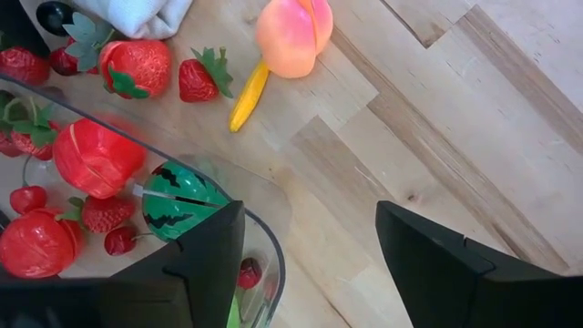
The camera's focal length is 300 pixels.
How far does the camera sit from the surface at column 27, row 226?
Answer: Close to 8.7 inches.
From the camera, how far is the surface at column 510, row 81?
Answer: 8.0 inches, roughly.
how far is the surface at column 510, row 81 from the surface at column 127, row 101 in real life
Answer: 11.5 inches
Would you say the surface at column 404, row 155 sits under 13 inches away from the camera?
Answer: yes
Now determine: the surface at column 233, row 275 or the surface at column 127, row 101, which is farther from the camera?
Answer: The surface at column 127, row 101, by depth.
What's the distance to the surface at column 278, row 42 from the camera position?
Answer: The surface at column 278, row 42 sits about 7.4 inches away.
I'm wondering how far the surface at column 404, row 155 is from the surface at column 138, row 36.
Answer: Best guess: 8.3 inches.
